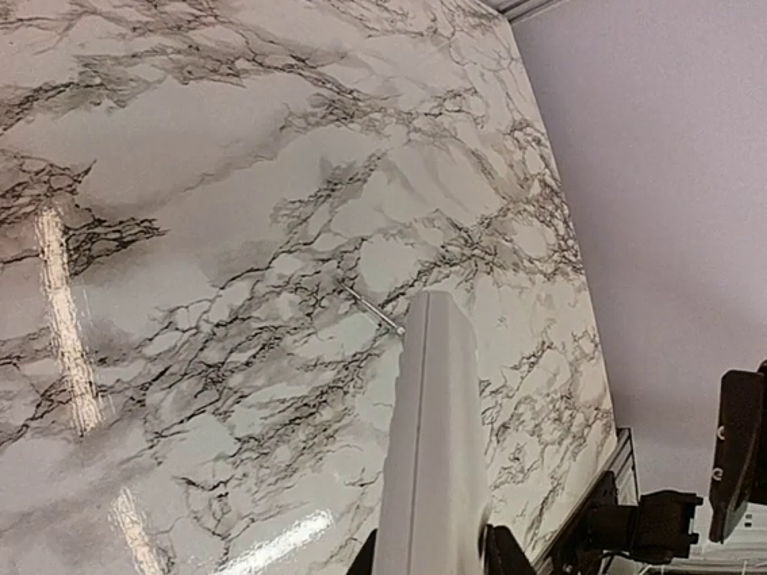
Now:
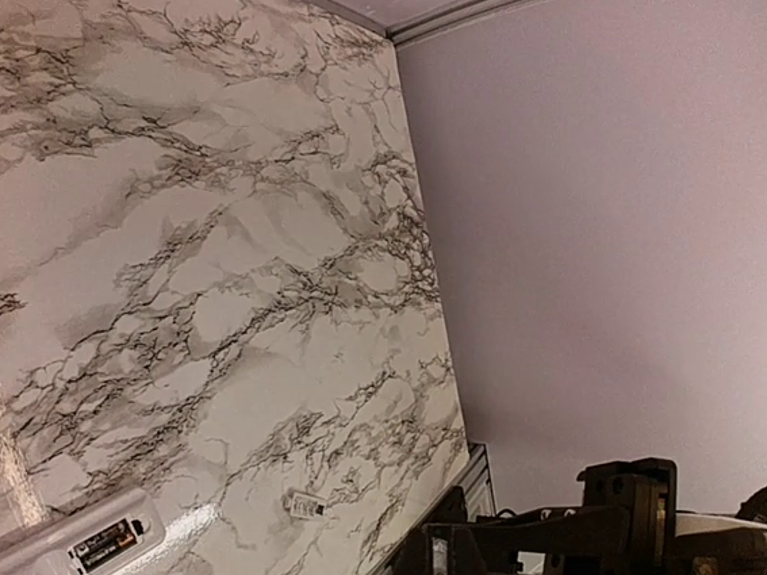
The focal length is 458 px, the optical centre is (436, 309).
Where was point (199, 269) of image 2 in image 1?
[362, 213]
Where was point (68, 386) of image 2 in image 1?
[215, 330]
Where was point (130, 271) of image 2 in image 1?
[288, 207]
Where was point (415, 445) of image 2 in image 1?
[573, 424]
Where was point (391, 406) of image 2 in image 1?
[551, 379]
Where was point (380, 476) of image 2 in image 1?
[543, 456]
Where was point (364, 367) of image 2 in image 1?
[525, 334]
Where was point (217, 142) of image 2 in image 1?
[367, 88]
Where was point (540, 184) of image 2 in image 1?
[674, 147]
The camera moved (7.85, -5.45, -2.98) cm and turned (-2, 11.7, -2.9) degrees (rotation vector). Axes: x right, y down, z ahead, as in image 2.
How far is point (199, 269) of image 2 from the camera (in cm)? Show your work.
Match in image 1: (362, 213)
Lens distortion: too large to triangulate
Depth by eye ≈ 34.3 cm
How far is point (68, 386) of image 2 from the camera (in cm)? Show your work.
Match in image 1: (215, 330)
Lens distortion: too large to triangulate
Depth by eye ≈ 23.6 cm
